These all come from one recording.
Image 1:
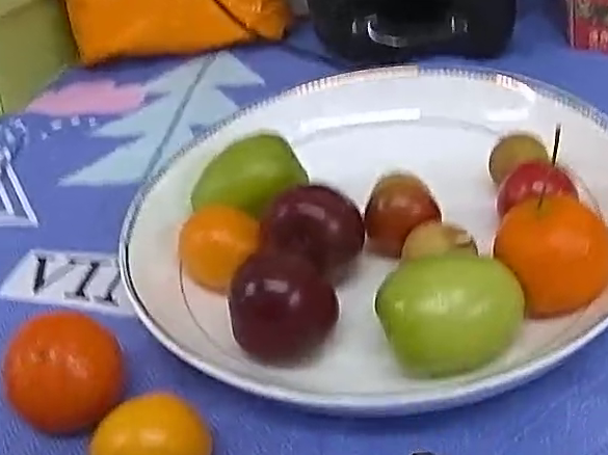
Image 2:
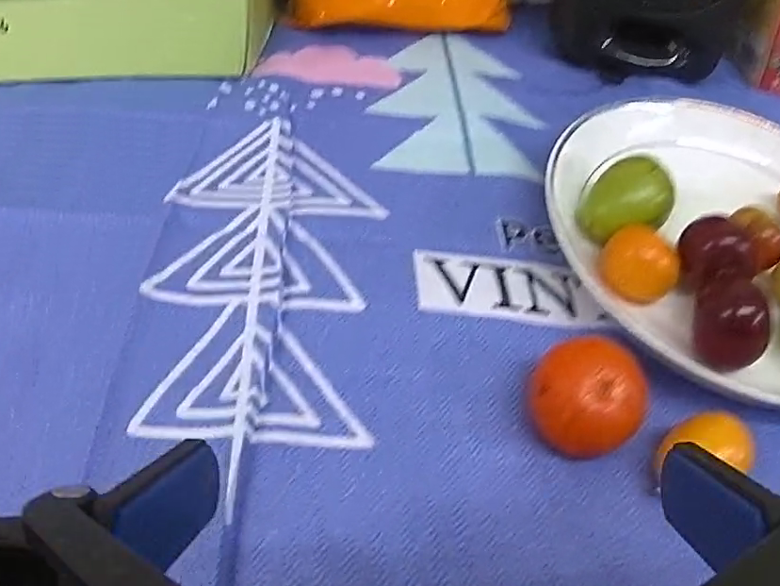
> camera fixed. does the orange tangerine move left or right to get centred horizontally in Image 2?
left
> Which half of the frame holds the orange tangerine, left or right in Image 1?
left
